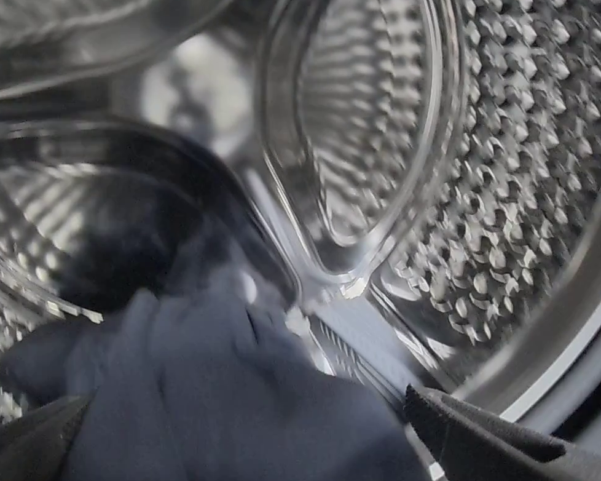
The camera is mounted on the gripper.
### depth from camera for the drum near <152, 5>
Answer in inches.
6.2 inches

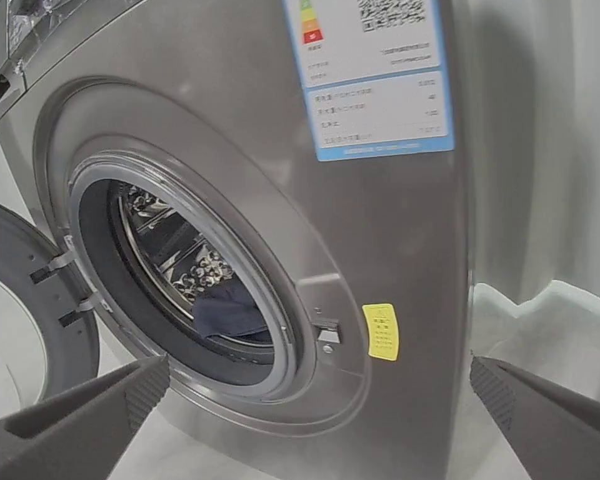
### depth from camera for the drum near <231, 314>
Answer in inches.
19.0 inches

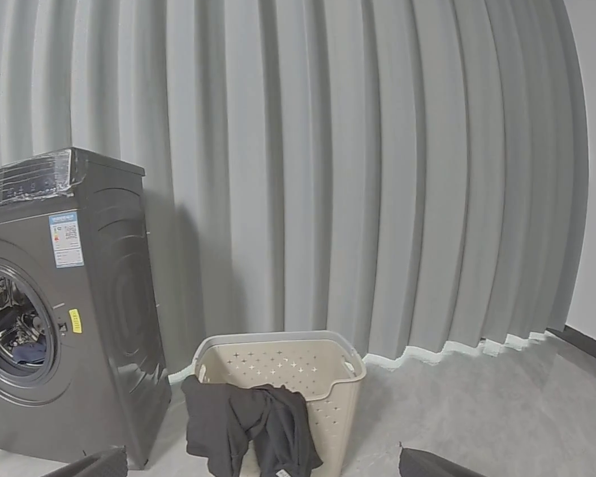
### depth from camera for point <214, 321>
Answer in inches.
42.7 inches

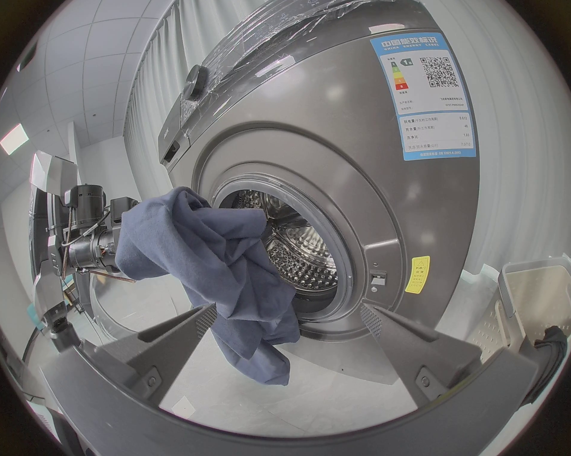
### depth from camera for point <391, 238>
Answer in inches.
5.6 inches

